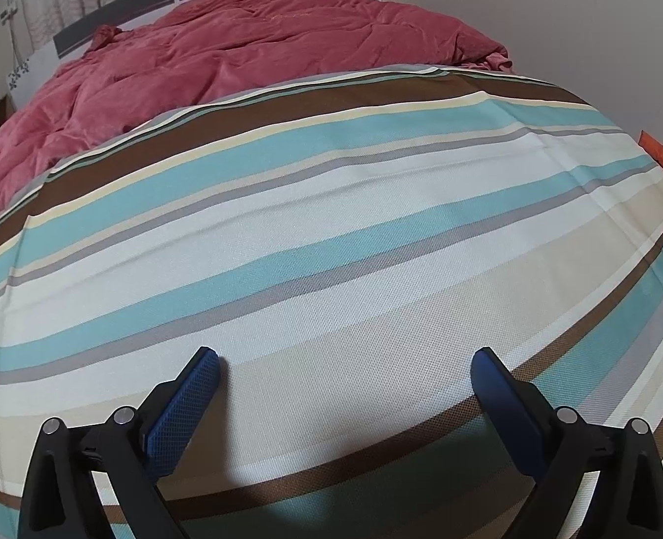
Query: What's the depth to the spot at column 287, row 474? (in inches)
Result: 3.4 in.
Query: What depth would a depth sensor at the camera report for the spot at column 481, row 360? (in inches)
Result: 3.8 in.
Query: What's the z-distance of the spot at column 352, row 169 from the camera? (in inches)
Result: 6.7 in.
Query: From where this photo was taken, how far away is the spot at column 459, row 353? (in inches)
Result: 4.4 in.
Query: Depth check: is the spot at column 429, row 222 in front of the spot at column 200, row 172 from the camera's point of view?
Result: Yes.
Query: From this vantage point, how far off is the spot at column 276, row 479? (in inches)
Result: 3.4 in.
